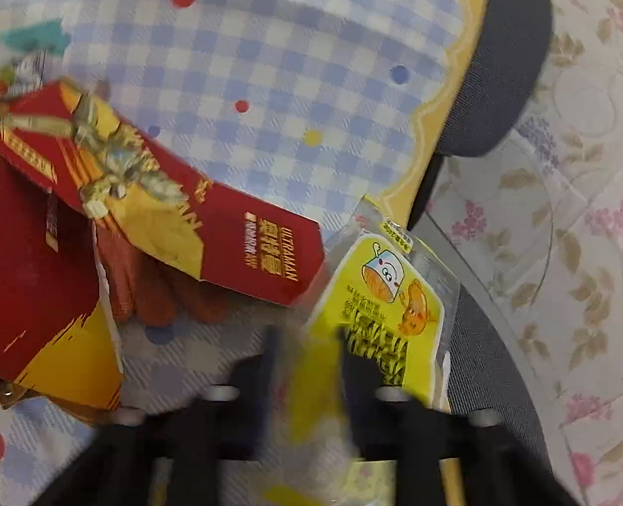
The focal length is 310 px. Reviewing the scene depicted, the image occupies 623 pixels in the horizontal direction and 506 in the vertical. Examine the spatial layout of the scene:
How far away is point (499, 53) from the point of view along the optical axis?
7.14 inches

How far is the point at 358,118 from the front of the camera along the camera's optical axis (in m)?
0.206

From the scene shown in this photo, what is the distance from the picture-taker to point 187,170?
6.73 inches

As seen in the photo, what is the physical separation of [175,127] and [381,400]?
0.205m

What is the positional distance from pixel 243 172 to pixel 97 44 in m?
0.150

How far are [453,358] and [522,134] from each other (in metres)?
0.300

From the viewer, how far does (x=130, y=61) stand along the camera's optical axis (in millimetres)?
150

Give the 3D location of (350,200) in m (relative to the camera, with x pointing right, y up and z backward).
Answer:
(0.030, 0.041, -0.235)

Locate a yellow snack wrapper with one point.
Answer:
[382,298]

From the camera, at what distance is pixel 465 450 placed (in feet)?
0.206

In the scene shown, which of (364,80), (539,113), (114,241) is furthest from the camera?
(539,113)

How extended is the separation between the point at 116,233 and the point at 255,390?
8.0 centimetres

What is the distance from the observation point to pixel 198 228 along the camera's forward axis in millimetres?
144

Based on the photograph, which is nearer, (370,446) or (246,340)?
(370,446)

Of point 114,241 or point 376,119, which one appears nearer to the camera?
point 114,241

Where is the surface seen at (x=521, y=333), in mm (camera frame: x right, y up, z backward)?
(273, -103, -319)

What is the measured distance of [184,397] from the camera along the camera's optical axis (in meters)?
0.114

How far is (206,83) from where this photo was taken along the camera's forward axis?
174 mm
